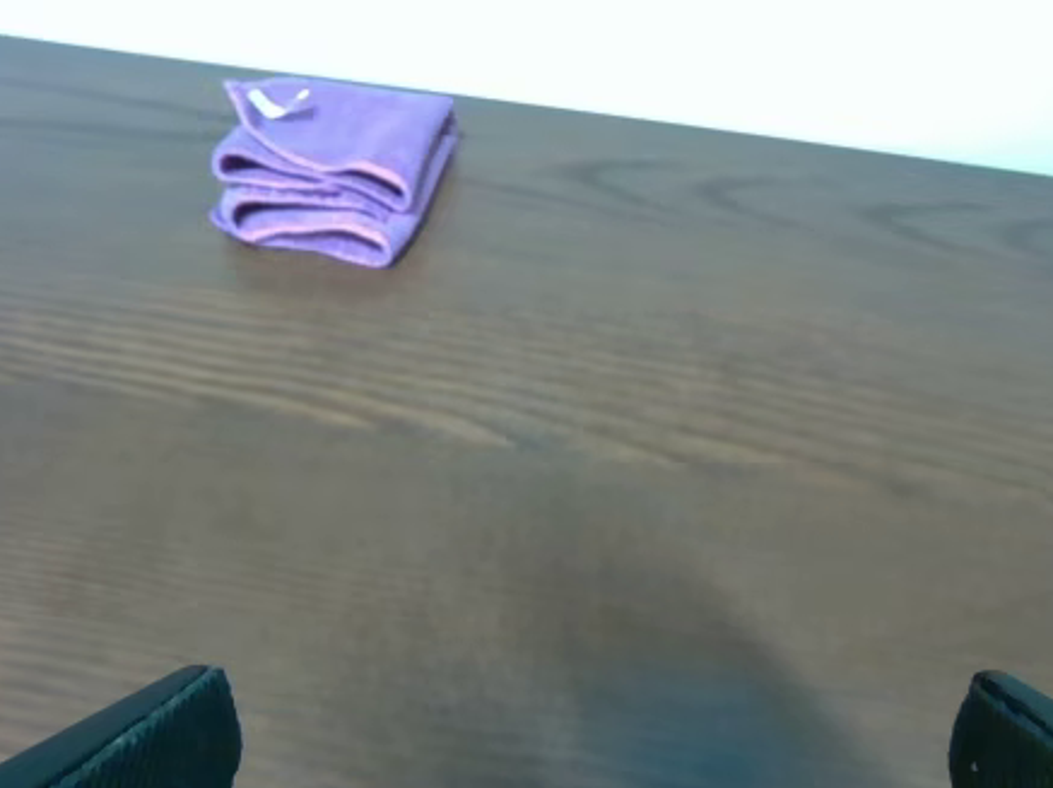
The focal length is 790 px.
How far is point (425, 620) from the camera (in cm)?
27.6
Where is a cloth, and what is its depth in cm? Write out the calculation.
Position in the image: (336, 169)
Edges: (216, 147), (436, 187)
Size in pixels = √((436 − 216)² + (187 − 147)²) = 224 px
Real size ≈ 11.9 cm
Distance from the camera = focal length × real size / size in pixels = 790 × 11.9 / 224 = 42.0 cm
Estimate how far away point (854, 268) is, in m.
0.468
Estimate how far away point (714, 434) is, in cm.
35.7
